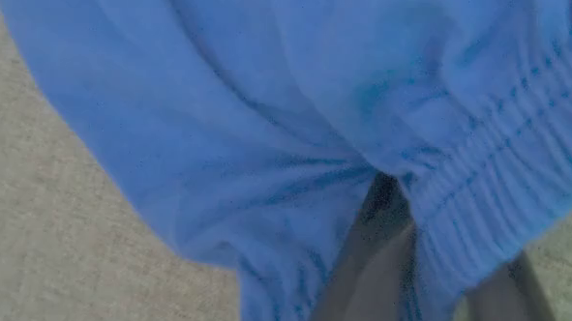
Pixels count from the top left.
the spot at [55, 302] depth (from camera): 0.155m.
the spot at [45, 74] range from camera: 0.146m.
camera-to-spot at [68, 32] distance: 0.142m.
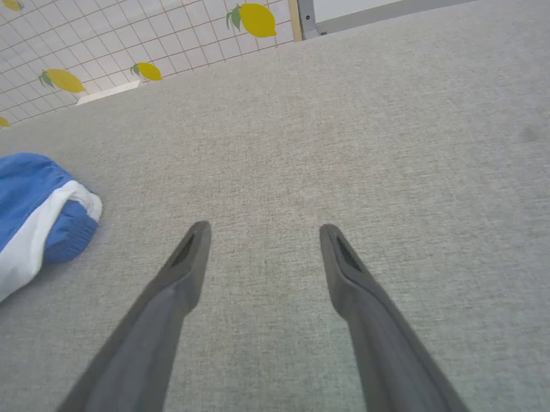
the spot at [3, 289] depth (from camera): 0.153m.
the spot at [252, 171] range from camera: 0.189m.
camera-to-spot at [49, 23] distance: 0.646m.
